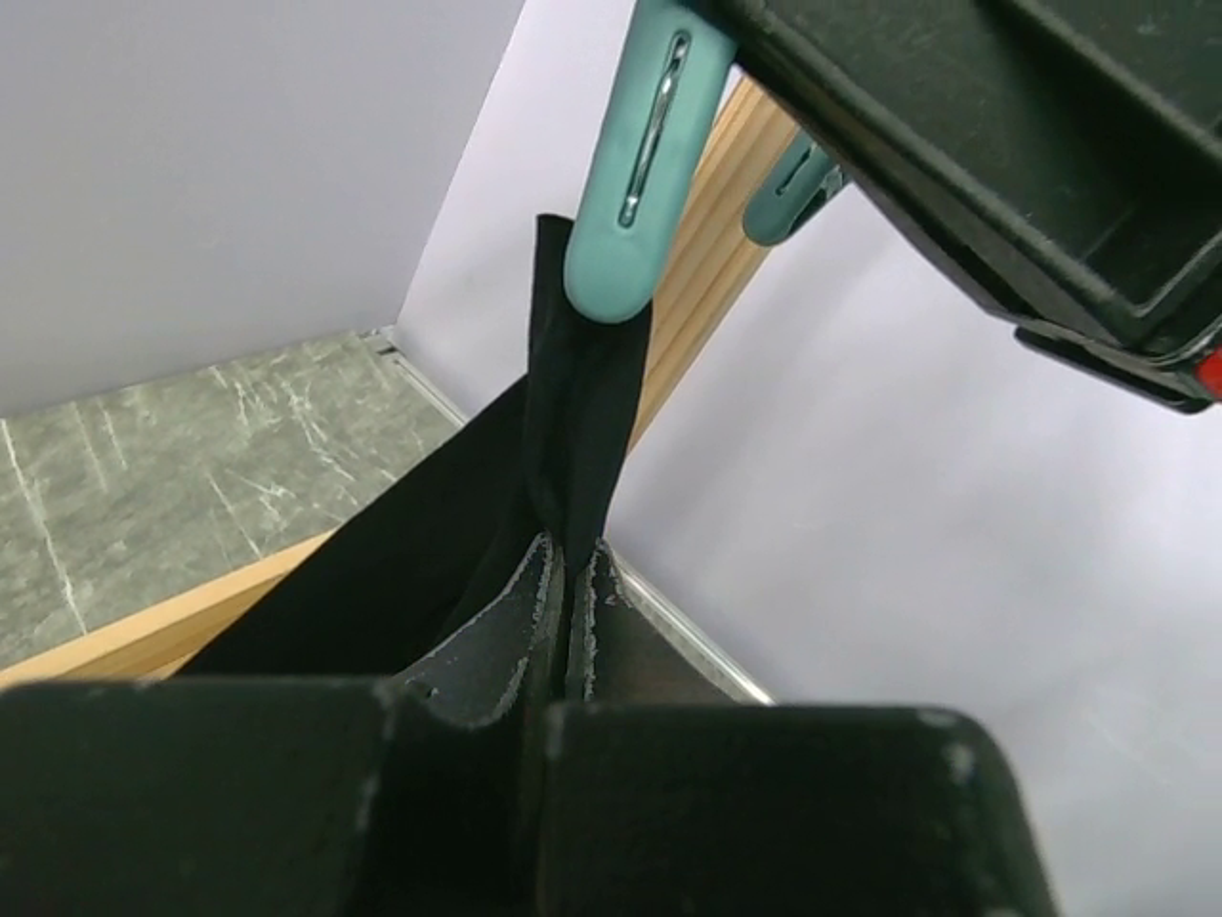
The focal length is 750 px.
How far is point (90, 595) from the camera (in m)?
0.464
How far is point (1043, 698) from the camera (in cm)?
62.5
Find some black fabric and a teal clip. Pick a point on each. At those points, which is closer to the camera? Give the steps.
Black fabric: at (413, 568), depth ≈ 18.3 cm
Teal clip: at (676, 58), depth ≈ 10.2 cm
Compare the depths: 10.2 < 18.3
Closer to the camera: teal clip
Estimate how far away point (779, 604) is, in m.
0.717
